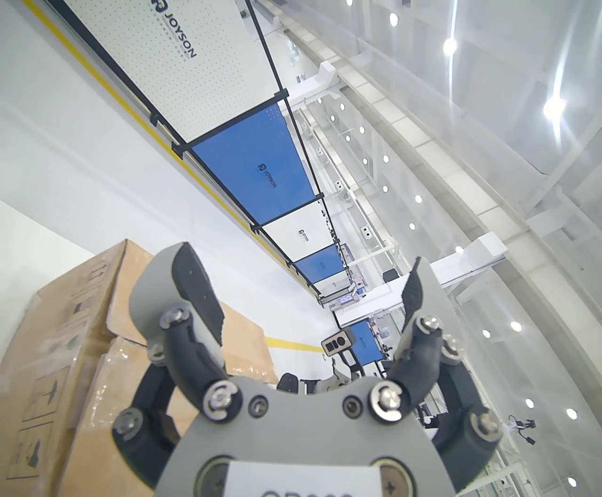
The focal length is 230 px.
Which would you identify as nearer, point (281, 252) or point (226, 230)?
point (226, 230)

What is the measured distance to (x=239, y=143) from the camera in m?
2.23

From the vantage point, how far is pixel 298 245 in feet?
13.44

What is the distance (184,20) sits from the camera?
1.40m

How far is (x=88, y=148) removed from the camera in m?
1.11

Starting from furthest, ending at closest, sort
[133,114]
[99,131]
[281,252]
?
1. [281,252]
2. [133,114]
3. [99,131]

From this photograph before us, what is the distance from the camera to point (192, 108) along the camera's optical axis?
1.85 meters

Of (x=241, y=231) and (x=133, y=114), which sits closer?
(x=133, y=114)

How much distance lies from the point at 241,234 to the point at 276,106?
4.864 feet

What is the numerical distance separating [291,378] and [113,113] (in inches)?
78.04

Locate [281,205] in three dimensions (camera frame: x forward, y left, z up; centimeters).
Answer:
(312.5, 34.2, 60.0)

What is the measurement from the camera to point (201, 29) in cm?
147.0

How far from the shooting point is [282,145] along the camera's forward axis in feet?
7.88

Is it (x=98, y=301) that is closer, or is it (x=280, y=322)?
(x=98, y=301)

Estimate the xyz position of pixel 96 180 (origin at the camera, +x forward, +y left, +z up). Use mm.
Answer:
(1079, 1068, 342)

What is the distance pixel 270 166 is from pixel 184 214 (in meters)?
1.19

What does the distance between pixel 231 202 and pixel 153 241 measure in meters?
1.62

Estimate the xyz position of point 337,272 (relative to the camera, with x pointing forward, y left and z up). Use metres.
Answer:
(5.730, -0.808, -0.614)

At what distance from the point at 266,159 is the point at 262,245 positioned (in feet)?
4.63

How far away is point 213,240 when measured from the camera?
2048 mm

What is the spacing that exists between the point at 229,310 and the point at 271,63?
2.16m

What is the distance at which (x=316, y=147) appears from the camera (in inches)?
349.61

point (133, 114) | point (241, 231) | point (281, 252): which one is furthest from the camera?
point (281, 252)
